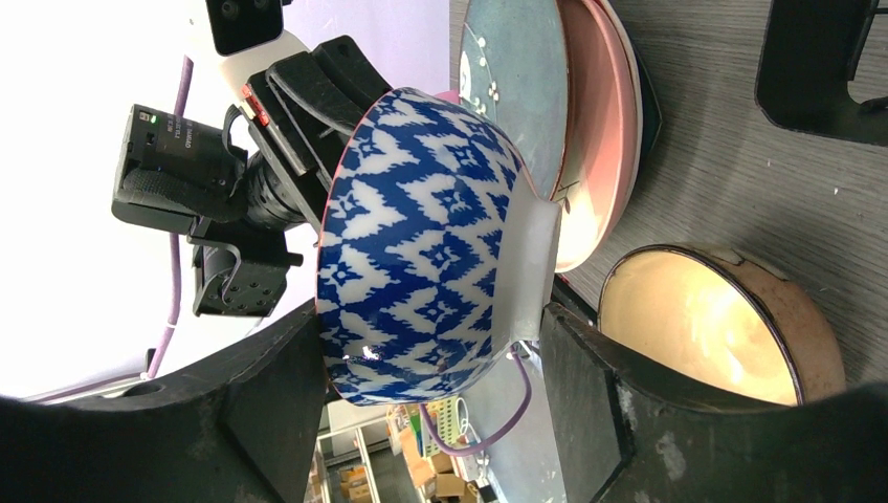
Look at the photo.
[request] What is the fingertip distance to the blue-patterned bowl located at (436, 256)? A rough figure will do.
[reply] 4 centimeters.
